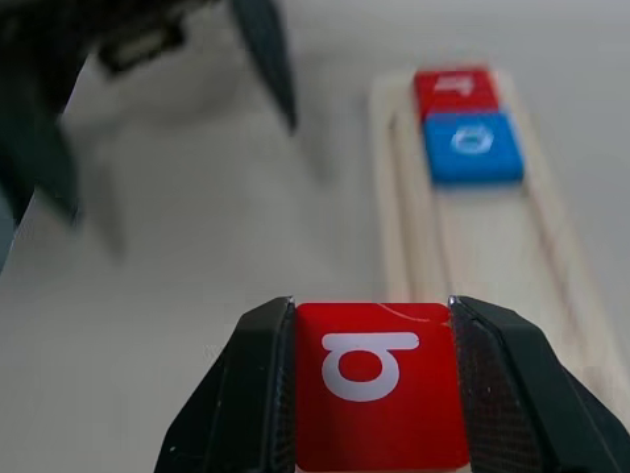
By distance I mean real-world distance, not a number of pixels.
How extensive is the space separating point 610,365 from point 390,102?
0.128 meters

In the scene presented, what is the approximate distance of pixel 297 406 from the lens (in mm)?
90

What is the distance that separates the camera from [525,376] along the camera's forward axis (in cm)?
6.7

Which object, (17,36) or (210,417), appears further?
(17,36)

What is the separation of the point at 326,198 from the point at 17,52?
0.110 meters

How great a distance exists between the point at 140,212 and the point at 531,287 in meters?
0.135

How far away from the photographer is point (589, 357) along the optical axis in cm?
13.4

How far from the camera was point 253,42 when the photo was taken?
0.538 feet

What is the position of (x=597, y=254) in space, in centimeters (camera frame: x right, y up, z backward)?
(8.7, -0.6, -15.7)

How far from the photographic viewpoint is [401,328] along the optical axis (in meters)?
0.096

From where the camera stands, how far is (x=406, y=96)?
212 millimetres

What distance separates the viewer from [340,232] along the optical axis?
174 mm

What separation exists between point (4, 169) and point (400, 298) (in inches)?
4.80

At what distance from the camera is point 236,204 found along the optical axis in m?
0.187

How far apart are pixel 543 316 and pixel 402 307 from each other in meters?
0.066

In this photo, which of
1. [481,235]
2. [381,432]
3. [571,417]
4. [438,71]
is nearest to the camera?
[571,417]

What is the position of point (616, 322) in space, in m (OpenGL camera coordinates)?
(0.084, -0.024, -0.141)

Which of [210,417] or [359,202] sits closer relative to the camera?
[210,417]

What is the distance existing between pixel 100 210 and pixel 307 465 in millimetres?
140

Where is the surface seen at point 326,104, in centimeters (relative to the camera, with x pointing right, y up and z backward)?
(0.5, 5.5, -21.8)

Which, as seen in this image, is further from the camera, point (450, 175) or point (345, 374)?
point (450, 175)

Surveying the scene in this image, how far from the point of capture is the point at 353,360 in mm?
93

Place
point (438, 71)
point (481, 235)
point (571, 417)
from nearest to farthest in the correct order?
point (571, 417) < point (481, 235) < point (438, 71)
